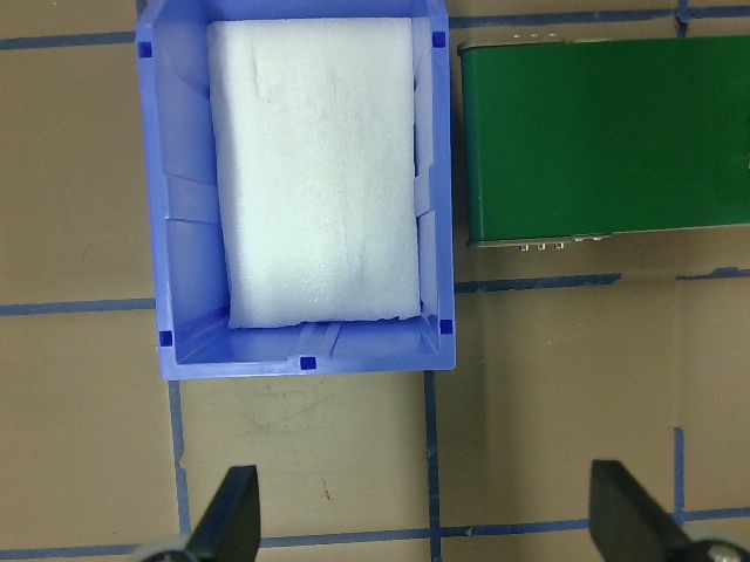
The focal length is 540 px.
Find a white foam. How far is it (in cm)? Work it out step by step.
Position in the image: (313, 94)
Opposite edges: (218, 175), (412, 166)
Apparent size = √((412 − 218)² + (175 − 166)²) = 194 px
Physical size ≈ 16.6 cm
Depth = focal length × physical size / apparent size = 540 × 16.6 / 194 = 46.2 cm
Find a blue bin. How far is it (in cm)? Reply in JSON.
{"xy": [199, 348], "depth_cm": 40.7}
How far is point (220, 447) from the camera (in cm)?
51.8
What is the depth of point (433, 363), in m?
0.37
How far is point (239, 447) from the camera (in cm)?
51.9
